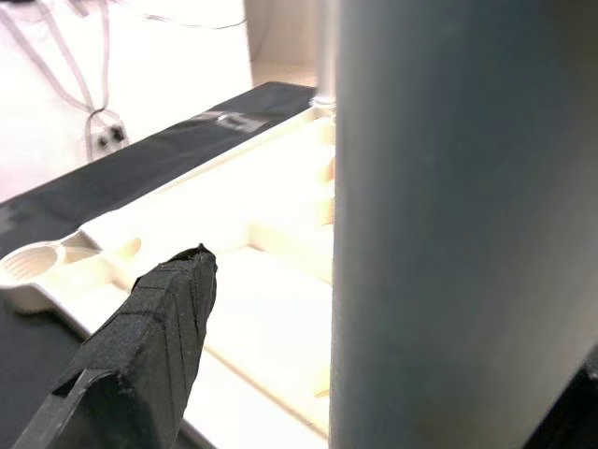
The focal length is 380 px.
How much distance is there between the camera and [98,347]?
0.063m

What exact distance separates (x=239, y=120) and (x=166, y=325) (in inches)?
25.64

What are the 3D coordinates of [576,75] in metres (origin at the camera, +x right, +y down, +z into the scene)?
(0.053, -0.027, 0.071)

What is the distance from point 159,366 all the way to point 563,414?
67mm

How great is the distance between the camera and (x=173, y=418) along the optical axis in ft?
0.242

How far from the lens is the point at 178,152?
581 millimetres

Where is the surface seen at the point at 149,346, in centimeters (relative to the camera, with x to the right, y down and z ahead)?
(-2.6, 2.2, 6.5)

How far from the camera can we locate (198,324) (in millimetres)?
90

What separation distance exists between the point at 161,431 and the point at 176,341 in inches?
0.63

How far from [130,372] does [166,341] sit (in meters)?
0.012

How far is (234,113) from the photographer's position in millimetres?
711

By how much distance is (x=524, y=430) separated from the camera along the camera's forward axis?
64 millimetres

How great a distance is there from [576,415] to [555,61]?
0.062 meters

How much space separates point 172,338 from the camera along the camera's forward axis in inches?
2.94

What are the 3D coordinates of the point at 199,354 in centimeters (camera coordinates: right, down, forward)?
(-2.3, 3.2, 8.9)

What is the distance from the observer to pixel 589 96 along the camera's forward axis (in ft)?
0.238

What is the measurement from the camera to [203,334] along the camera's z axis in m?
0.094
